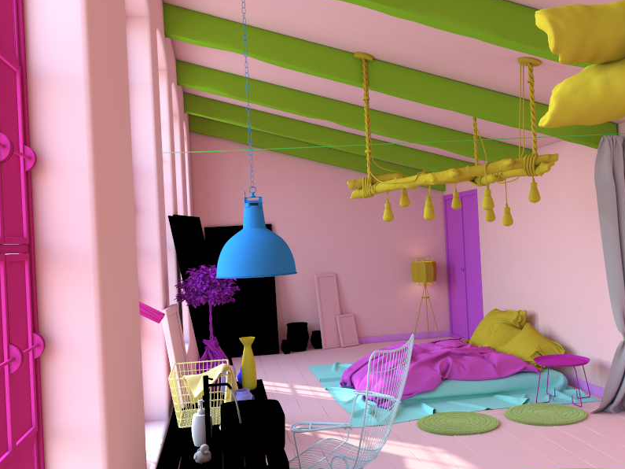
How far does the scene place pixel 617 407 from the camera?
275 inches

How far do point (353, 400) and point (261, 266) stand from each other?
4.23m

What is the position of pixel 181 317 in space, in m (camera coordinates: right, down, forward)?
(-1.29, 0.82, 6.94)

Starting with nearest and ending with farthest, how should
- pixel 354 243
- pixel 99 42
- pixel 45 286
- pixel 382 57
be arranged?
1. pixel 45 286
2. pixel 99 42
3. pixel 382 57
4. pixel 354 243

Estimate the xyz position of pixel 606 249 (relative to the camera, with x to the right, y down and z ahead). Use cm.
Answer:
(291, 15, 678)

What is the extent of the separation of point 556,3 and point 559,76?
59.4 inches

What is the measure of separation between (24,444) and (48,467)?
0.22m

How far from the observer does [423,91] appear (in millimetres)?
6731

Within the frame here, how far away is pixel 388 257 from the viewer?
1250cm

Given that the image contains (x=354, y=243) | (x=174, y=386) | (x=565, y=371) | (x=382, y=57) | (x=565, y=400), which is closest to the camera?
(x=174, y=386)

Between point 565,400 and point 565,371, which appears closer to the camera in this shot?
point 565,400

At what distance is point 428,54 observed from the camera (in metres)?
6.21

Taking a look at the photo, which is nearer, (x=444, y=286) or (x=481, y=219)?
(x=481, y=219)

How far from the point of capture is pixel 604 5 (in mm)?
1059

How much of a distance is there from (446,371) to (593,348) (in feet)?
5.46

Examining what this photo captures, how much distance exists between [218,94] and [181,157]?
927mm

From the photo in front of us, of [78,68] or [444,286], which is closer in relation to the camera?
[78,68]

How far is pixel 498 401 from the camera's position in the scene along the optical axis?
302 inches

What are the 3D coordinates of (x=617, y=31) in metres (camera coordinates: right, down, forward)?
(0.46, -0.31, 1.03)

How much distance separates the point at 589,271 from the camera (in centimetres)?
772

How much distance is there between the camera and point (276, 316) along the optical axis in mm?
11872

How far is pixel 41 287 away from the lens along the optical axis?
91.4 inches

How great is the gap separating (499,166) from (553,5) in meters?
1.50
